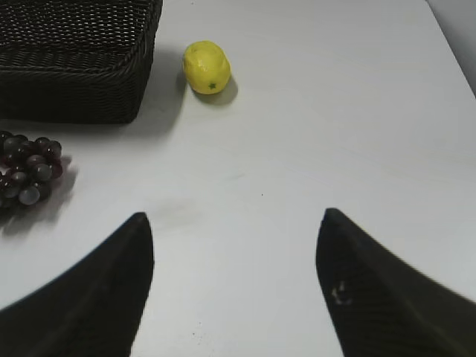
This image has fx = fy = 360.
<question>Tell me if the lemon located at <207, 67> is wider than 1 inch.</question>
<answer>Yes</answer>
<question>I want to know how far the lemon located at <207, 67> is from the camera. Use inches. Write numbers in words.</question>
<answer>Nineteen inches</answer>
